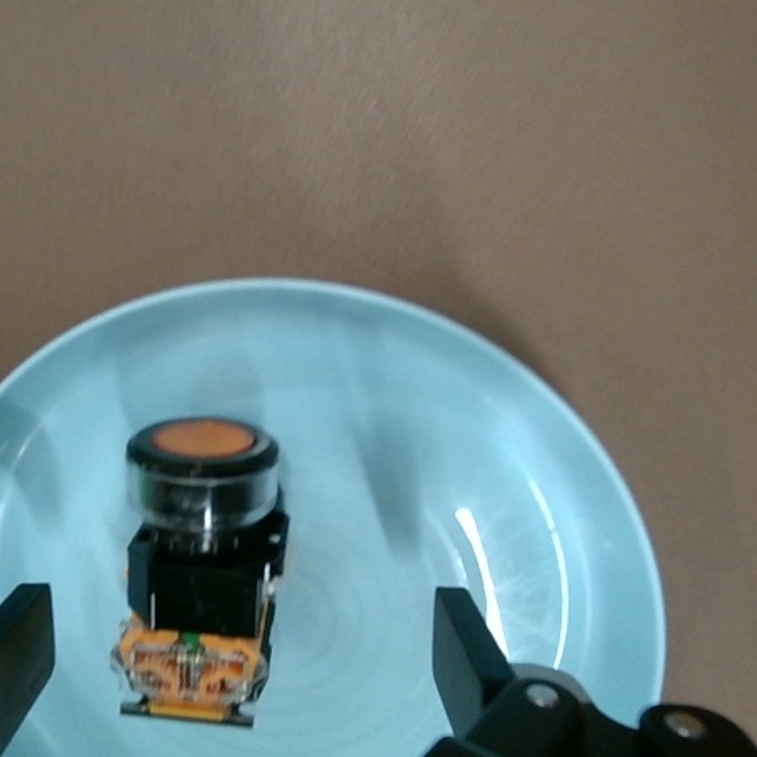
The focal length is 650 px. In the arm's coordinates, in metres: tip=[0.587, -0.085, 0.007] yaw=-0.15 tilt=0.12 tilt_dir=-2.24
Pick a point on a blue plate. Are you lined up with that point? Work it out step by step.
Blue plate: pixel (439, 469)
Going straight down, the gripper lands at: (243, 621)
Offset right in the image ≈ 0.050 m
Offset up in the image ≈ 0.039 m
Image right, in the arm's axes = (cos(yaw), sin(yaw)) = (cos(-0.15), sin(-0.15)) = (0.989, -0.149)
Image up, in the arm's axes = (-sin(yaw), cos(yaw)) = (0.149, 0.989)
Move = offset right · image right + offset up · image up = 0.050 · (0.989, -0.149) + 0.039 · (0.149, 0.989) = (0.055, 0.031) m
Target = tip + move = (0.587, -0.085) + (0.055, 0.031) = (0.642, -0.054) m
Distance to move = √(0.055² + 0.031²) = 0.063 m
Lined up (within 0.02 m)? 0.063 ≥ 0.02, so no
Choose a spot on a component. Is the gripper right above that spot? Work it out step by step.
Component: pixel (205, 554)
Going straight down, the gripper lands at: (243, 621)
Offset right in the image ≈ -0.006 m
Offset up in the image ≈ 0.026 m
Image right, in the arm's axes = (cos(yaw), sin(yaw)) = (cos(-0.15), sin(-0.15)) = (0.989, -0.149)
Image up, in the arm's axes = (-sin(yaw), cos(yaw)) = (0.149, 0.989)
Move = offset right · image right + offset up · image up = -0.006 · (0.989, -0.149) + 0.026 · (0.149, 0.989) = (-0.002, 0.027) m
Target = tip + move = (0.587, -0.085) + (-0.002, 0.027) = (0.585, -0.058) m
Distance to move = √((-0.002)² + 0.027²) = 0.027 m
Lined up (within 0.02 m)? 0.027 ≥ 0.02, so no
